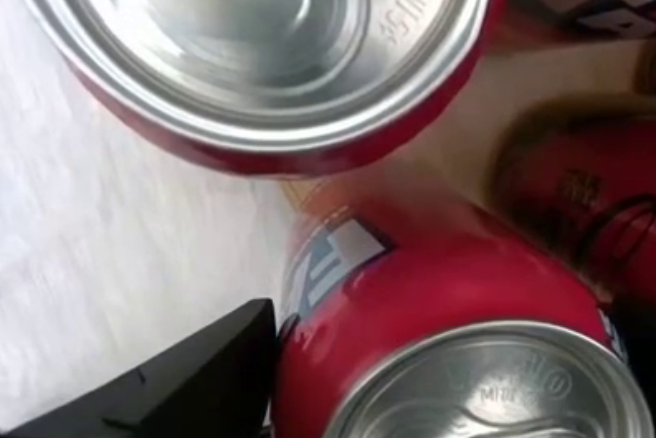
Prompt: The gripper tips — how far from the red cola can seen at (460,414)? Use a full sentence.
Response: The gap from the gripper tips to the red cola can seen at (460,414) is around 3.1 cm.

